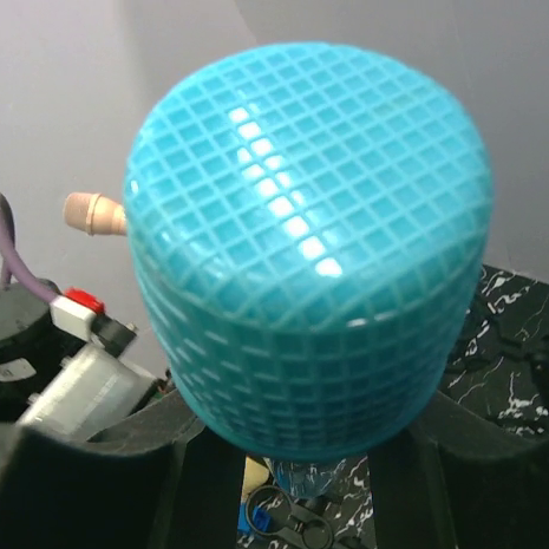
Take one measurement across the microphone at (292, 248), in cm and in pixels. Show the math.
Real size ≈ 6.7 cm
Opposite edges: (219, 433), (370, 51)
Size in pixels = √((370 - 219)² + (433 - 51)²) = 411 px
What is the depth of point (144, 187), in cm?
6.0
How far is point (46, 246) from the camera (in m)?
0.732
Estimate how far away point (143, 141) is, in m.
0.065
